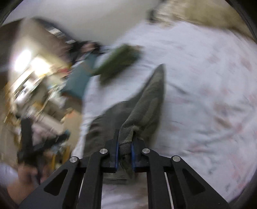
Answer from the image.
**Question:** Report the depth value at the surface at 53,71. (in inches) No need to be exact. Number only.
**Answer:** 91

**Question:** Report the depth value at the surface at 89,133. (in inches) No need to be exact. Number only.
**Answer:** 15

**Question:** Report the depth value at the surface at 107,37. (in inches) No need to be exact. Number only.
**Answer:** 50

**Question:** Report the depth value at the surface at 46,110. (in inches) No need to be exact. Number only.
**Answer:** 81

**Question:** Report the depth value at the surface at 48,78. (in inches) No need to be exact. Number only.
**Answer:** 92

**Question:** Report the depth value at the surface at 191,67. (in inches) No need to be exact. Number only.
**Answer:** 10

